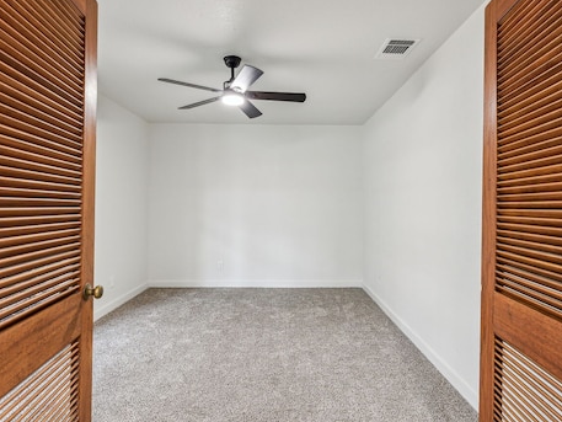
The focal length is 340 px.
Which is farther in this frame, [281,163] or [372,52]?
[281,163]

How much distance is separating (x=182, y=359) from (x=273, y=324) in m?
1.08

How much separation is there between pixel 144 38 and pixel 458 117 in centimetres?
233

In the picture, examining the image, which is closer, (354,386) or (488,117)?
(488,117)

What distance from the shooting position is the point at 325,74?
3.13 m

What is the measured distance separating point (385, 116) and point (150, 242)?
12.4 feet

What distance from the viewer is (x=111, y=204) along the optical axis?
408 cm

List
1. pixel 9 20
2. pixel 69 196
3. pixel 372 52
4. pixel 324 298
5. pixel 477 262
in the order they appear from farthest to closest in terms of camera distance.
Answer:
pixel 324 298 > pixel 372 52 > pixel 477 262 > pixel 69 196 > pixel 9 20

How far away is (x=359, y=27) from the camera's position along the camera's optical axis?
7.47 feet

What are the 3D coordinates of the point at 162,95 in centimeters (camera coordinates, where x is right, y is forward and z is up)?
(-132, 385, 130)

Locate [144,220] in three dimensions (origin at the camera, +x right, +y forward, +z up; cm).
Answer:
(-199, 502, -15)

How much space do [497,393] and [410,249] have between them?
2.18 m

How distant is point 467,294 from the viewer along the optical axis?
2146 millimetres

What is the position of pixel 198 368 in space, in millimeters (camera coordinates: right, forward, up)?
(-632, 2633, -1223)

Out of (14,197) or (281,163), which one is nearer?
(14,197)

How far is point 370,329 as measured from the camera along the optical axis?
3407 mm

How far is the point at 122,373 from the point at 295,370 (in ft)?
4.28

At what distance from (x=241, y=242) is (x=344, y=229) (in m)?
1.60

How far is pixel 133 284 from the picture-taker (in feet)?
15.3

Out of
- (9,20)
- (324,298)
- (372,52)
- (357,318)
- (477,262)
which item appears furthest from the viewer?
(324,298)

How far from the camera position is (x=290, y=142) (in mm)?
5150

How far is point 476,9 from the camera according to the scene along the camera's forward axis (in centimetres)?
203

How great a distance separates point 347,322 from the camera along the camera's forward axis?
11.8ft
